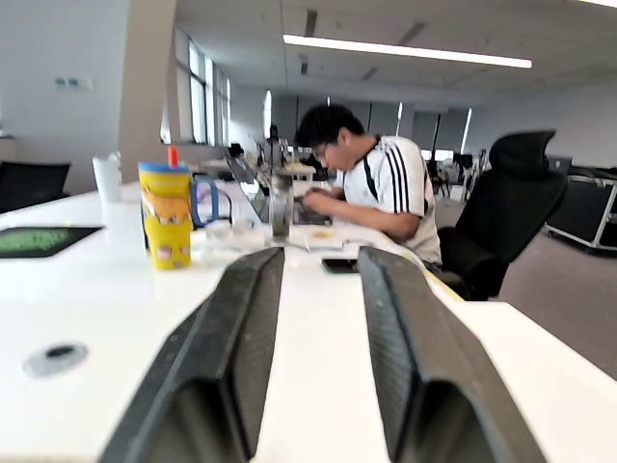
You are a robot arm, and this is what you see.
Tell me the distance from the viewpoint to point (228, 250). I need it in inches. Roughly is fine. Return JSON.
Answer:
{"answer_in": 27}
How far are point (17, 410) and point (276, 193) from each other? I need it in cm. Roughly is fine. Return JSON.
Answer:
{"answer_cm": 63}
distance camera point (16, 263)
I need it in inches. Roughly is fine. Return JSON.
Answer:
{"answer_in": 22}
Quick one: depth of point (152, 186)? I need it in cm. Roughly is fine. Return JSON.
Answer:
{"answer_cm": 52}
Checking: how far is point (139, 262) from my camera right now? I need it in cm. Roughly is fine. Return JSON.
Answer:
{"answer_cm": 61}
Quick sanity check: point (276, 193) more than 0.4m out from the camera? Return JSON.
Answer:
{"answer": true}
